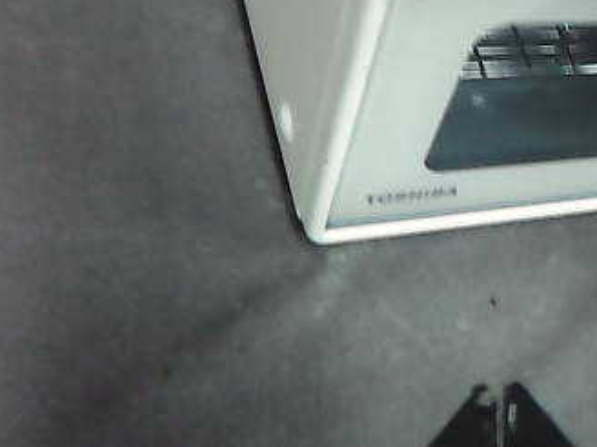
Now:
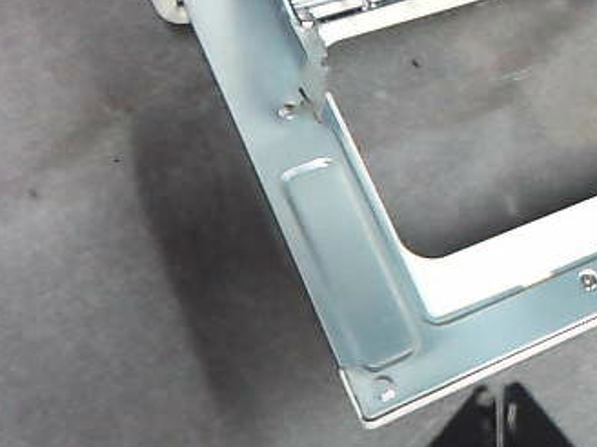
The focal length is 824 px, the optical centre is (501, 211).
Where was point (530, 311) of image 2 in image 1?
out of view
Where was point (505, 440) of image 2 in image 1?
on the gripper
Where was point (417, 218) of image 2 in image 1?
hidden
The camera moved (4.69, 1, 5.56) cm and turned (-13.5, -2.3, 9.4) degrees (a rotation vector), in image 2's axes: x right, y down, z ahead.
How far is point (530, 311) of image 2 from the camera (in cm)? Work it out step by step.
Match in image 1: out of view, so can't triangulate
Depth ≈ 26.4 cm
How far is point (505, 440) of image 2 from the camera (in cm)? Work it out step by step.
Match in image 1: it moves with the camera, so can't triangulate
Depth ≈ 9.9 cm
